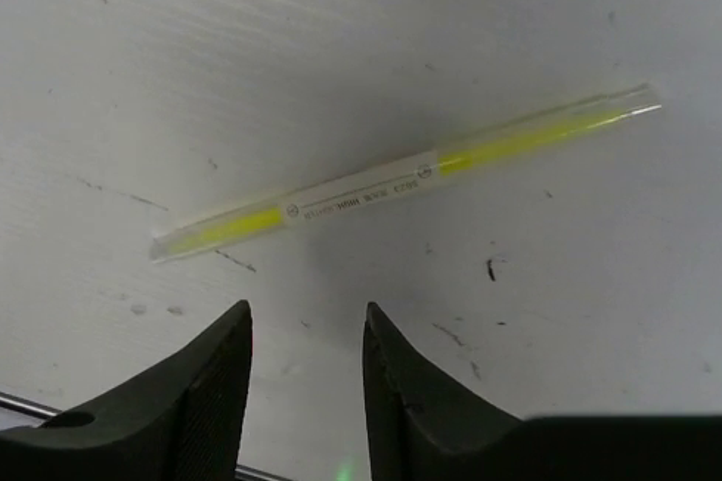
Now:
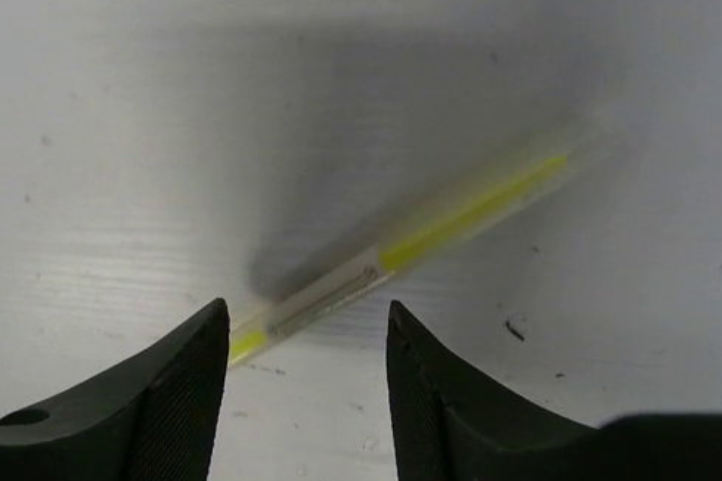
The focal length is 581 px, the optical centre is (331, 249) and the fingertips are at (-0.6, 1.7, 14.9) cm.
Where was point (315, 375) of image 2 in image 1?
[284, 279]
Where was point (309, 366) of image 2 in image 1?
[284, 268]
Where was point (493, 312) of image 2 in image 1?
[484, 247]
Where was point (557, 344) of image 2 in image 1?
[518, 291]
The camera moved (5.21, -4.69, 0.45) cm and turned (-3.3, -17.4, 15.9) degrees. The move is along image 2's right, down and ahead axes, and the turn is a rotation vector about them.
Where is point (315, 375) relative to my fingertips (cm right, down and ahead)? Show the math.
Same point in image 1: (284, 279)
Lens distortion: small
Without the rotation = (284, 279) rotated by (3.3, 17.4, -15.9) degrees = (466, 233)
Parallax in x = 466 − 315 = 151 px
Pixels from centre = 466 − 331 = 135 px
Depth = (focal length × move right − pixels from centre × move ahead) ÷ parallax = (581 × 5.21 − 135 × 0.45) ÷ 151 = (3027.01 − 60.75) ÷ 151 = 2966.26 ÷ 151 = 19.6 cm
Right of the camera = (x − centre x) × depth ÷ focal length = (315 − 331) × 19.6 ÷ 581 = -0.5 cm
Down from the camera = (y − centre y) × depth ÷ focal length = (375 − 249) × 19.6 ÷ 581 = 4.3 cm
Offset = (right, down, depth) − fingertips = (-0.5, 4.3, 19.6) − (-0.6, 1.7, 14.9) = (0.1, 2.6, 4.7) cm
Between the fingers? no
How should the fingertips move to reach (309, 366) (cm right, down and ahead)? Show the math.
Same point in image 1: (284, 268)
Lens distortion: small
Without the rotation = (284, 268) rotated by (3.3, 17.4, -15.9) degrees = (463, 222)
Parallax in x = 463 − 309 = 154 px
Pixels from centre = 463 − 331 = 132 px
Depth = (focal length × move right − pixels from centre × move ahead) ÷ parallax = (581 × 5.21 − 132 × 0.45) ÷ 154 = (3027.01 − 59.4) ÷ 154 = 2967.61 ÷ 154 = 19.3 cm
Right of the camera = (x − centre x) × depth ÷ focal length = (309 − 331) × 19.3 ÷ 581 = -0.7 cm
Down from the camera = (y − centre y) × depth ÷ focal length = (366 − 249) × 19.3 ÷ 581 = 3.9 cm
Offset = (right, down, depth) − fingertips = (-0.7, 3.9, 19.3) − (-0.6, 1.7, 14.9) = (-0.1, 2.2, 4.4) cm
Between the fingers? no
